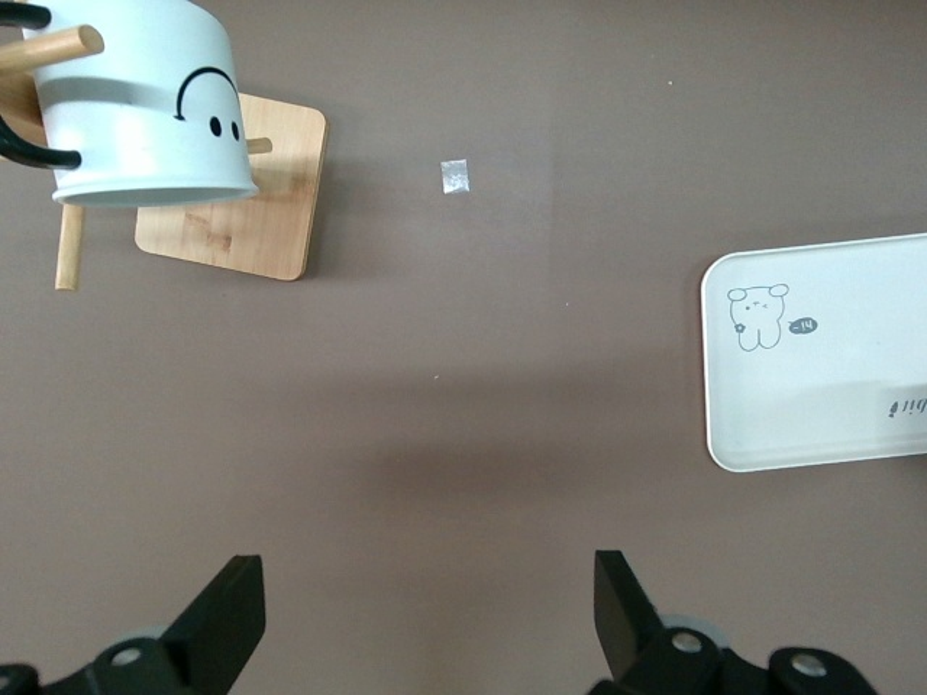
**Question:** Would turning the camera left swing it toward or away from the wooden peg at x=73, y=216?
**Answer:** Toward

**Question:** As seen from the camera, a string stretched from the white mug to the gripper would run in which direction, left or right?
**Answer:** Right

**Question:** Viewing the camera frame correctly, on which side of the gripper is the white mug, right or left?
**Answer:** Left

